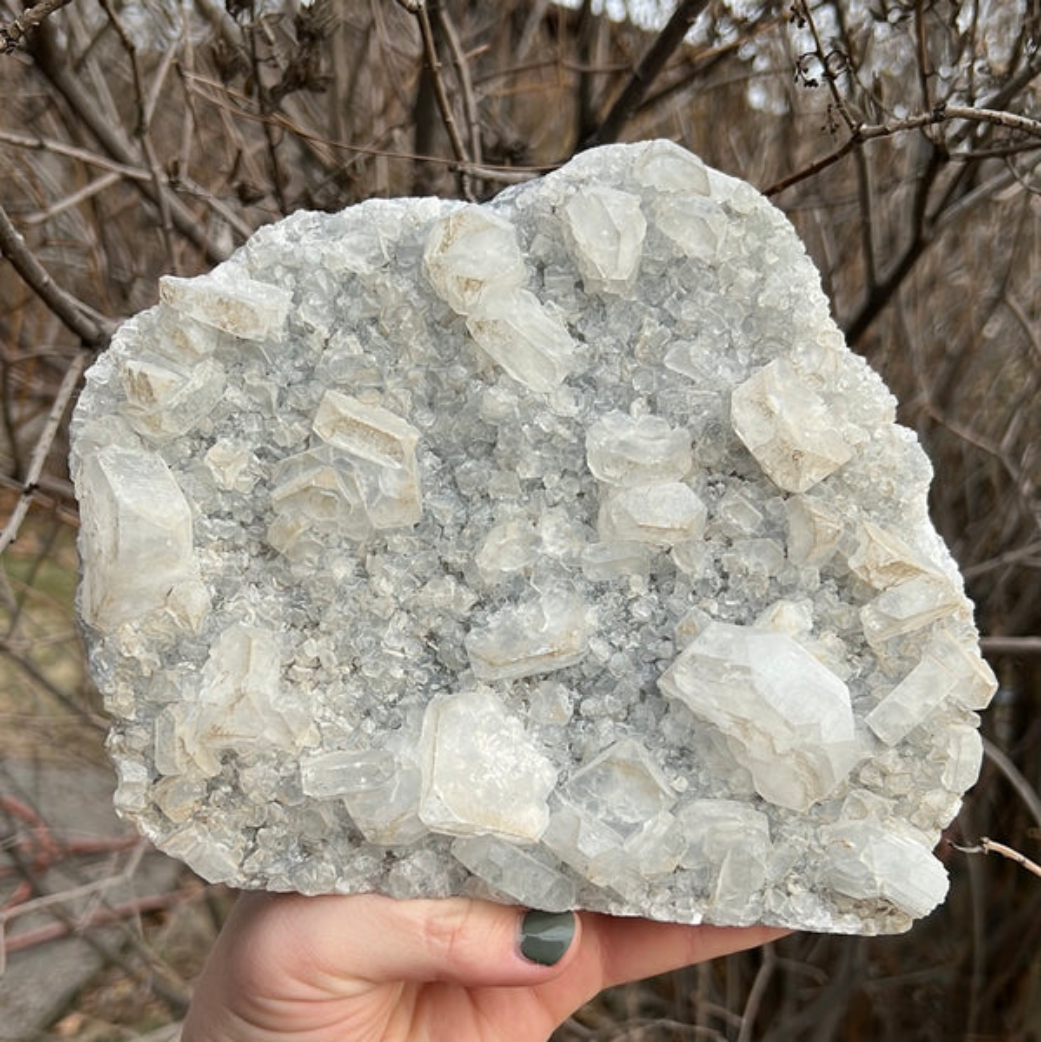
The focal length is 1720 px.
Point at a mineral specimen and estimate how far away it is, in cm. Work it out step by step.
Pixel: (525, 565)
Edge pixels: (73, 440), (991, 690)
Size in the image = √((991 − 73)² + (690 − 440)²) = 951 px
Real size ≈ 20.5 cm
Depth = focal length × real size ÷ size in the image = 1720 × 20.5 ÷ 951 = 37.1 cm
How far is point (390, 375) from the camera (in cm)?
37.4
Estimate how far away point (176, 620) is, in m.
0.367
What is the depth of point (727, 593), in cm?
37.1
